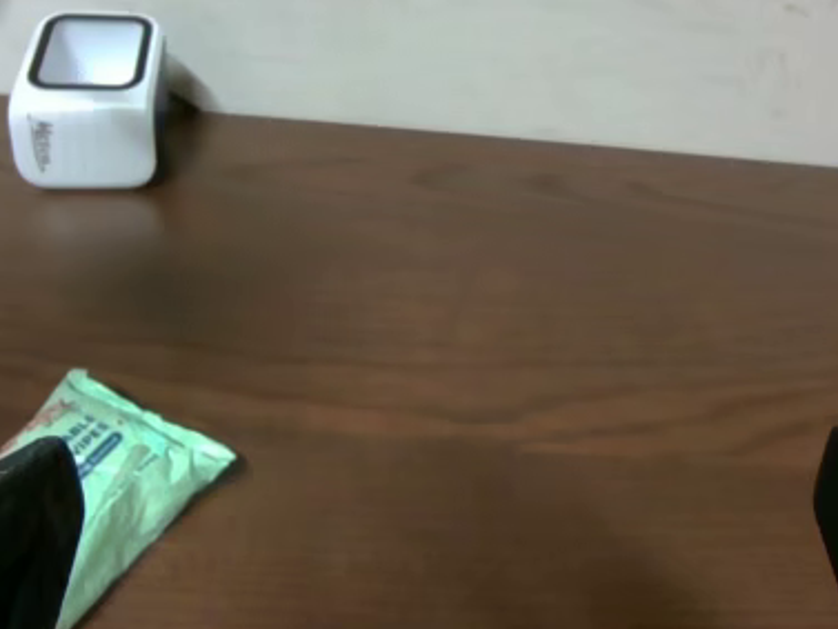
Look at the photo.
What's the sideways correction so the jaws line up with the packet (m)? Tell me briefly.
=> Close to 0.108 metres left.
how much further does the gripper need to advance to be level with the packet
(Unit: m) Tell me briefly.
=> 0.129 metres.
